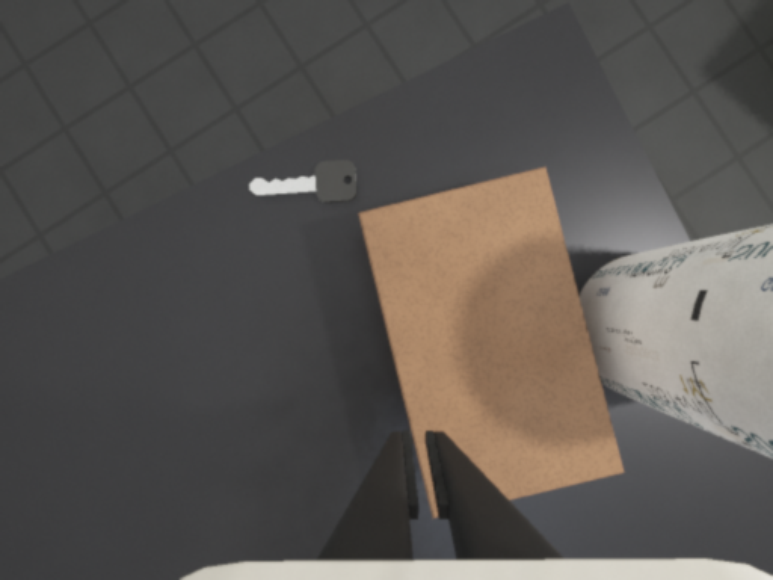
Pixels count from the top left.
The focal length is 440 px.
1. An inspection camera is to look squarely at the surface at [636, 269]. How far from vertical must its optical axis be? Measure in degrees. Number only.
89
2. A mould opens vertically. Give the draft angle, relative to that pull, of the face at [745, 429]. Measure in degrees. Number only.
1
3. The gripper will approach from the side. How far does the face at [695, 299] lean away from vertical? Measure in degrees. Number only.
0
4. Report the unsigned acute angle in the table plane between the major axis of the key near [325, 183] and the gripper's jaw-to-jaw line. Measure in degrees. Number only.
4
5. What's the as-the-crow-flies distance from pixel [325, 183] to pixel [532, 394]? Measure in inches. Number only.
5.0
